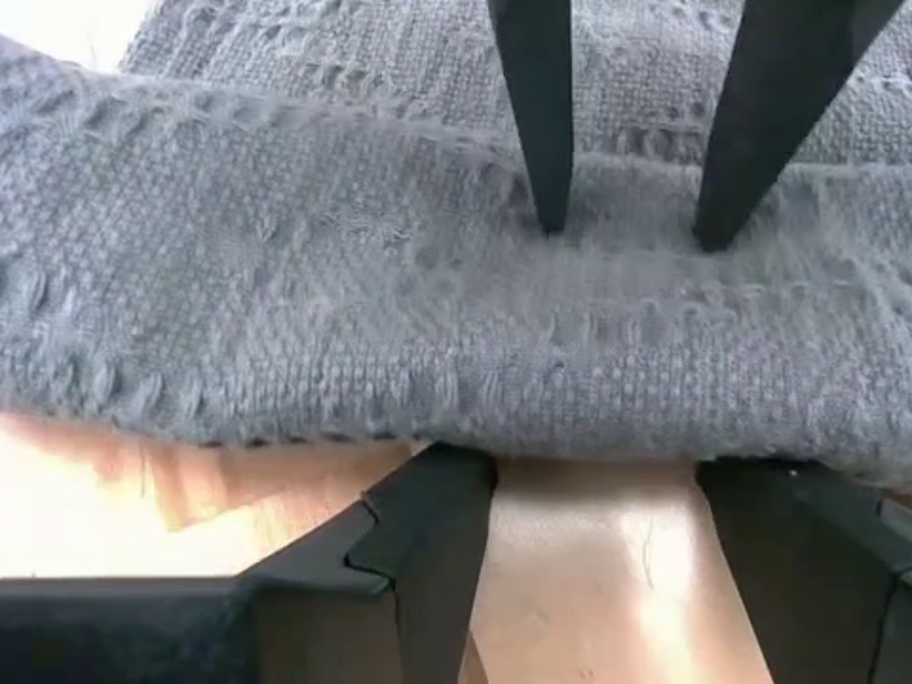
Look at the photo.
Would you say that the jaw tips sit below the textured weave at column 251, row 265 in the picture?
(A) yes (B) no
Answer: A
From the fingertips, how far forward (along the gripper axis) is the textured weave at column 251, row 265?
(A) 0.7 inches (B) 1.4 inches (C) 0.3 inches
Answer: C
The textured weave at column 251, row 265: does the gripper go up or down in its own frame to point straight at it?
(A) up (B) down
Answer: A
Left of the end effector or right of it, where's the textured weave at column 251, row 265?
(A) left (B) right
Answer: A
